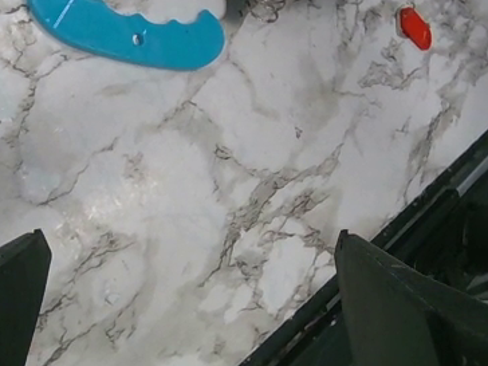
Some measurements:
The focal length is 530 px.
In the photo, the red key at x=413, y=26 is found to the right of the gripper.
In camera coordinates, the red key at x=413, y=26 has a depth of 44.5 cm.
